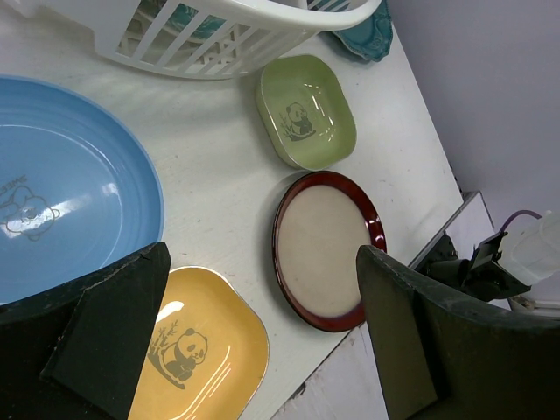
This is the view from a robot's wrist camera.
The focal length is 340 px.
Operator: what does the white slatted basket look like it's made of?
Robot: It looks like it's made of plastic.
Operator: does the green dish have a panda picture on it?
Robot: yes, it does
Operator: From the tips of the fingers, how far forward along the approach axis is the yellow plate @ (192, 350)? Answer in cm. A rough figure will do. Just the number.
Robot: 2
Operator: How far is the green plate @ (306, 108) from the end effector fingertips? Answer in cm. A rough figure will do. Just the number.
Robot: 36
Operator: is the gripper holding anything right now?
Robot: no, nothing held
